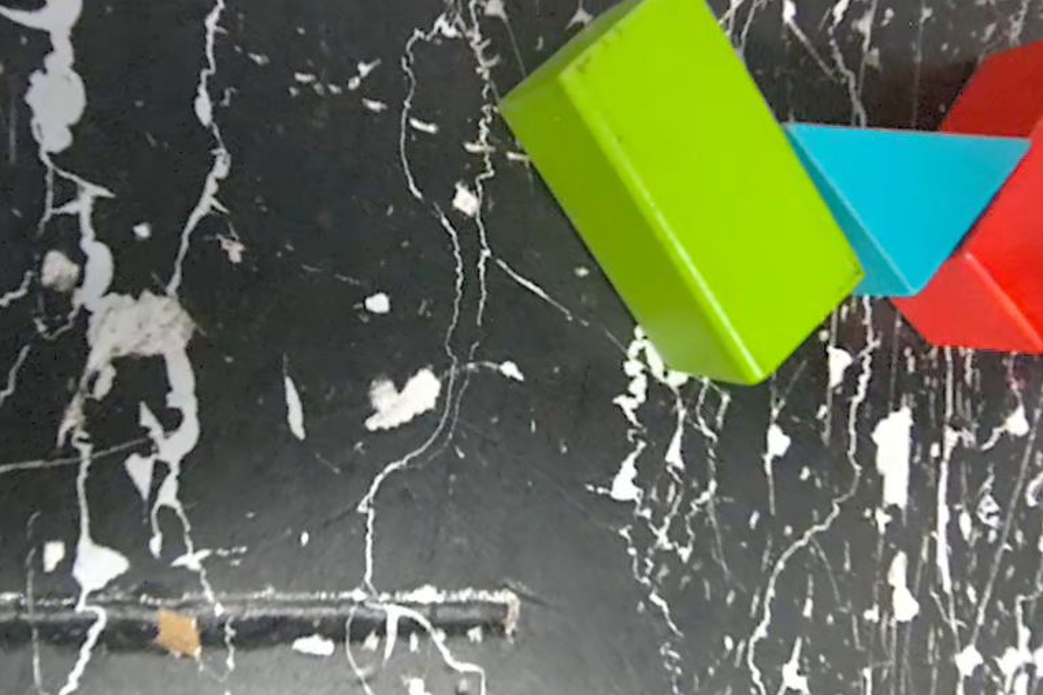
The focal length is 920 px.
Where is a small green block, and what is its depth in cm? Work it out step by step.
Location: (639, 119)
Opposite edges: (585, 28), (792, 350)
Apparent size = sqrt((792 - 585)^2 + (350 - 28)^2) = 383 px
True size ≈ 6.0 cm
Distance from the camera = focal length * true size / apparent size = 920 * 6.0 / 383 = 14.4 cm
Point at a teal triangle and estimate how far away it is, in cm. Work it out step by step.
Location: (905, 188)
Opposite edges: (896, 296), (907, 132)
Apparent size = sqrt((907 - 896)^2 + (296 - 132)^2) = 164 px
True size ≈ 2.7 cm
Distance from the camera = focal length * true size / apparent size = 920 * 2.7 / 164 = 15.1 cm
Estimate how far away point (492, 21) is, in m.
0.169
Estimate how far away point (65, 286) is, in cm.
14.7
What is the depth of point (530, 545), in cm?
17.2
